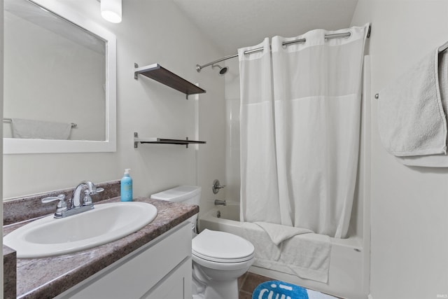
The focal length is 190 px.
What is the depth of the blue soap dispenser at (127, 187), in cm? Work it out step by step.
Endpoints: (126, 168), (126, 201)
Actual span ≈ 18.1 cm
Span in the image = 201 − 168 = 33 px
Distance = focal length × actual span / span in the image = 190 × 18.1 / 33 = 104.2 cm
